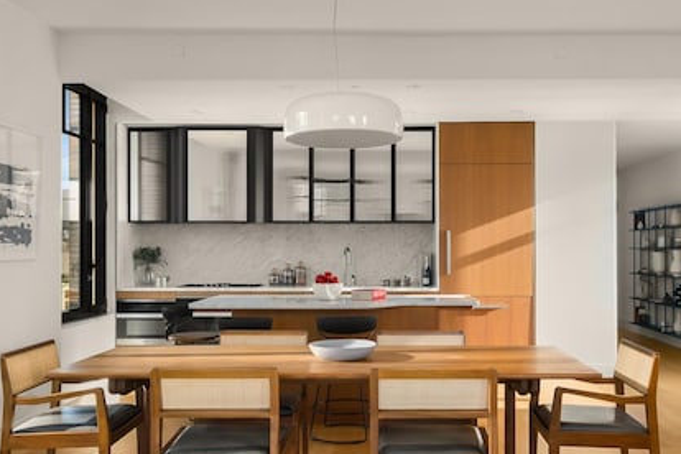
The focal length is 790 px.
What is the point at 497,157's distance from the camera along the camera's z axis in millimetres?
7495

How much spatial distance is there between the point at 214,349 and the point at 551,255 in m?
4.21

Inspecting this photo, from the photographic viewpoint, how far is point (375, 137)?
12.7ft

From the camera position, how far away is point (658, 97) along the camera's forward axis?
20.2 feet

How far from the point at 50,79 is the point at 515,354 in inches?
147

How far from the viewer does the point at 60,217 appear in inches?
226

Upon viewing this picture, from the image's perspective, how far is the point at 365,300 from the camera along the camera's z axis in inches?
220

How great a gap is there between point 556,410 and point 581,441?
7.2 inches

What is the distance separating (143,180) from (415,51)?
381 cm

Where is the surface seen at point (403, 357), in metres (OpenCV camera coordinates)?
(0.30, 0.62, 3.74)

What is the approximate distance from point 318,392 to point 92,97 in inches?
137

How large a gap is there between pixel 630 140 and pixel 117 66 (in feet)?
18.6

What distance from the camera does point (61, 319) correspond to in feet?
20.0

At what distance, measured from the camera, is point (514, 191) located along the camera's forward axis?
746 cm

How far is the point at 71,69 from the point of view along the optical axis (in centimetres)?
572

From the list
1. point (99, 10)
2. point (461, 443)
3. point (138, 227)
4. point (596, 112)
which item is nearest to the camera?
point (461, 443)

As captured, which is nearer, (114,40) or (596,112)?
(114,40)

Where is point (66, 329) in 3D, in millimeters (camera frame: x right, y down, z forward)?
(-2066, 781, 6178)

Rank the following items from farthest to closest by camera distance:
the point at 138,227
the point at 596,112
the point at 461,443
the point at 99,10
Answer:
the point at 138,227, the point at 596,112, the point at 99,10, the point at 461,443

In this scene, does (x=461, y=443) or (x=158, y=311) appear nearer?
(x=461, y=443)

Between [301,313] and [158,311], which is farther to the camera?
[158,311]

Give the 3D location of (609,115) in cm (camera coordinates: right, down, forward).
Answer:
(244, -101, 702)

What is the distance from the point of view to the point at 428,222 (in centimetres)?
813
